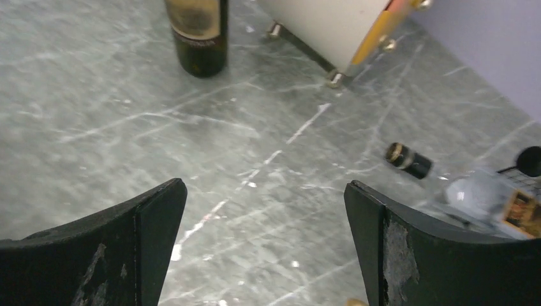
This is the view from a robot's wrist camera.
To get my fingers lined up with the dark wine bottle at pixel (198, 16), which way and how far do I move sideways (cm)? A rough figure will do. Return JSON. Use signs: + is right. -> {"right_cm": -8}
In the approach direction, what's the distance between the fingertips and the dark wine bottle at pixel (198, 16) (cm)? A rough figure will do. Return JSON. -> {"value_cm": 22}
